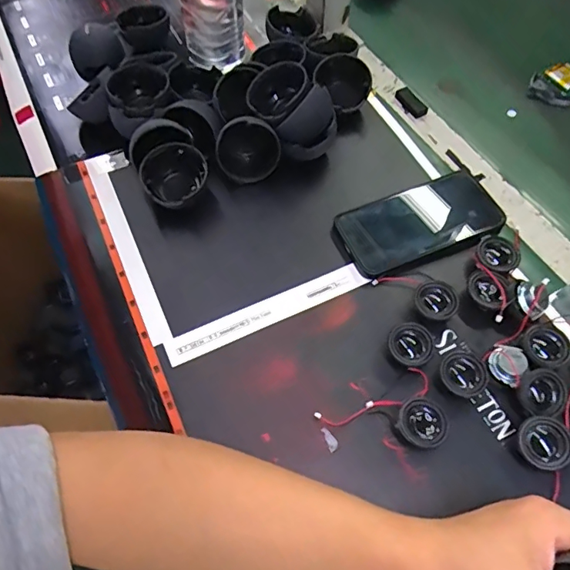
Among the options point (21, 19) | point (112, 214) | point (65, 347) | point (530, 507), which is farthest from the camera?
point (65, 347)

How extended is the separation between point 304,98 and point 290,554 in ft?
1.186

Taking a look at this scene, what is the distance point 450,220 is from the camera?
444mm

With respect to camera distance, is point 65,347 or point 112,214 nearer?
point 112,214

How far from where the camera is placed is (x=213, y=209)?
0.475 metres

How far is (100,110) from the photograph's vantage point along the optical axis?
1.702ft

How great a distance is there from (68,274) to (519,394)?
0.391 meters

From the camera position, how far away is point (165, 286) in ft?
1.552

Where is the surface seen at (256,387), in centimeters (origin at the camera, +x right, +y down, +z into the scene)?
(-2.2, 8.1, 38.5)

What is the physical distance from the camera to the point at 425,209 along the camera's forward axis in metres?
0.448

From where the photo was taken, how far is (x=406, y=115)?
1.762 ft

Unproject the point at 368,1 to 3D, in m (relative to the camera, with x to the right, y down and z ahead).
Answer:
(0.113, -0.384, 0.660)

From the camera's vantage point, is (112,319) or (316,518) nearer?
(316,518)

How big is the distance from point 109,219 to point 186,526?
293 mm

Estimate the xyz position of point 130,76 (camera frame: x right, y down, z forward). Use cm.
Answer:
(-15.4, -20.8, 48.6)

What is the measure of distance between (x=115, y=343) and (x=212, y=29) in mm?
337

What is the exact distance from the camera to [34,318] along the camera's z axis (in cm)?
116.2

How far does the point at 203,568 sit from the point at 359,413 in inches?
5.86

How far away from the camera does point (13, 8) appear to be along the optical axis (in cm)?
64.2

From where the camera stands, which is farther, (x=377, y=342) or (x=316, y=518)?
(x=377, y=342)

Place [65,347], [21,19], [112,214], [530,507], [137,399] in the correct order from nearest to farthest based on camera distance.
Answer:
1. [530,507]
2. [137,399]
3. [112,214]
4. [21,19]
5. [65,347]

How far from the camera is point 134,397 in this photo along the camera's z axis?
0.390m

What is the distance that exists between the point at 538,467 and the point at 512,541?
0.096 metres
